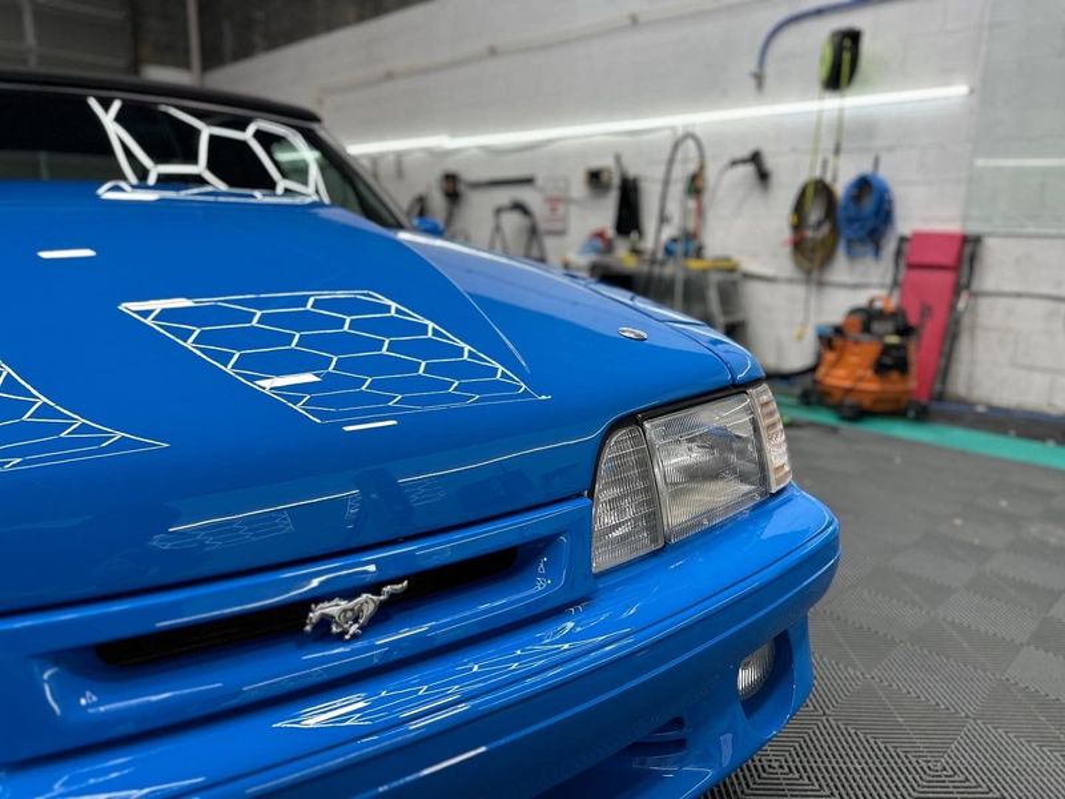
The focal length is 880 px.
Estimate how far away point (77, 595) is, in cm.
106.3
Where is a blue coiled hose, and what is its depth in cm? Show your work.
Location: (865, 215)
Endpoints: (859, 255), (872, 172)
Size in pixels = √((872 − 859)² + (255 − 172)²) = 84 px
True size ≈ 42.2 cm
Depth = focal length × true size / size in pixels = 880 × 42.2 / 84 = 442.1 cm
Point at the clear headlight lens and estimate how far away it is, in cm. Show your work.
Location: (686, 473)
Endpoints: (593, 533), (779, 418)
Size in pixels = √((779 − 593)² + (533 − 418)²) = 219 px
True size ≈ 34.7 cm
Depth = focal length × true size / size in pixels = 880 × 34.7 / 219 = 139.4 cm
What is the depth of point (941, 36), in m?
4.136
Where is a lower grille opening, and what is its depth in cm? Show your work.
Location: (290, 615)
Endpoints: (103, 659), (514, 559)
Size in pixels = √((514 − 103)² + (659 − 559)²) = 423 px
True size ≈ 54.4 cm
Depth = focal length × true size / size in pixels = 880 × 54.4 / 423 = 113.2 cm
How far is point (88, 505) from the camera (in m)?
1.064
